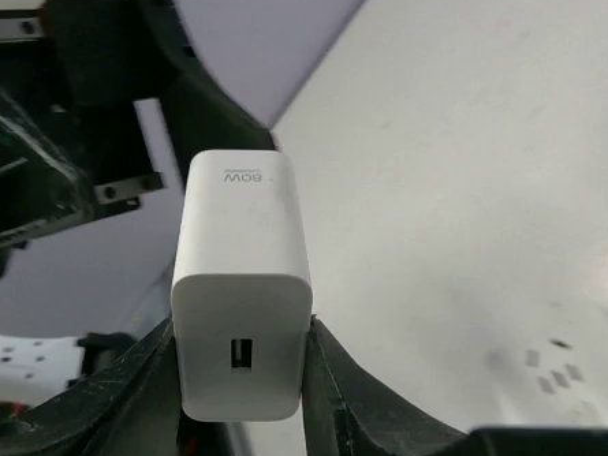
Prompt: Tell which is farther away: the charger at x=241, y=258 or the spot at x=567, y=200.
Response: The spot at x=567, y=200.

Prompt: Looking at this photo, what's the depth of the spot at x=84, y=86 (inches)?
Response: About 9.2in.

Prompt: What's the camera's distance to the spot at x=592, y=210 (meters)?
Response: About 0.358m.

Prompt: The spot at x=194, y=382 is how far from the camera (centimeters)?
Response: About 13.2cm.

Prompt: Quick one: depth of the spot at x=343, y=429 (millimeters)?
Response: About 76mm.

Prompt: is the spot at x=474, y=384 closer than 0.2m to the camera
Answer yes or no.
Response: No.

